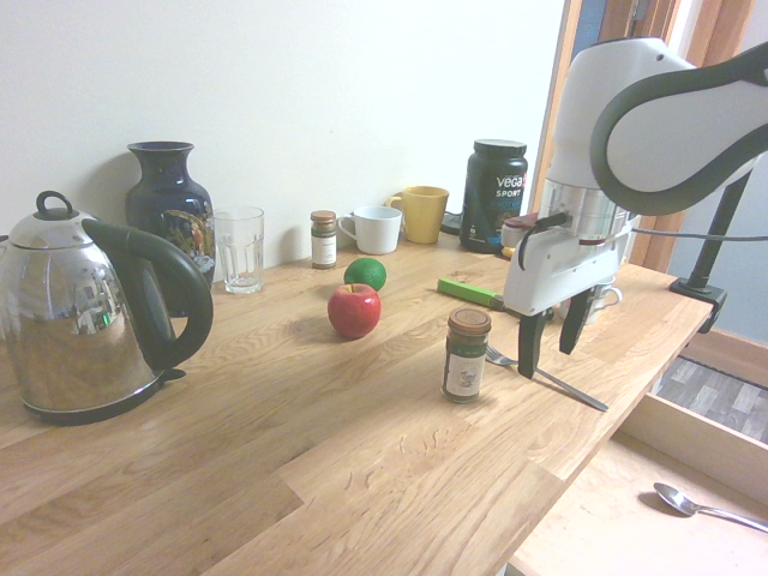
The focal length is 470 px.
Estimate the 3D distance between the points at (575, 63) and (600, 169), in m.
0.145
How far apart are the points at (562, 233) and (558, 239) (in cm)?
1.7
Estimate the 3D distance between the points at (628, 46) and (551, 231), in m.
0.170
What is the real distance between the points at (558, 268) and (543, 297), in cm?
3.4
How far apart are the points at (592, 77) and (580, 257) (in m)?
0.178
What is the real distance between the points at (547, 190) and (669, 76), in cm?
17.2
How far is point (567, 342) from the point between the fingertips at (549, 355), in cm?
4.1
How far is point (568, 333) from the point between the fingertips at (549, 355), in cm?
4.4
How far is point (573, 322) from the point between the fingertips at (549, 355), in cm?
5.3
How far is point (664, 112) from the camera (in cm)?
31.9
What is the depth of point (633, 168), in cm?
33.8
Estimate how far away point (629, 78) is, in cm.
41.1
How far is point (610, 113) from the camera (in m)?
0.352
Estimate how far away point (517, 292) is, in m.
0.470
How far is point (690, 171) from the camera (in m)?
0.319
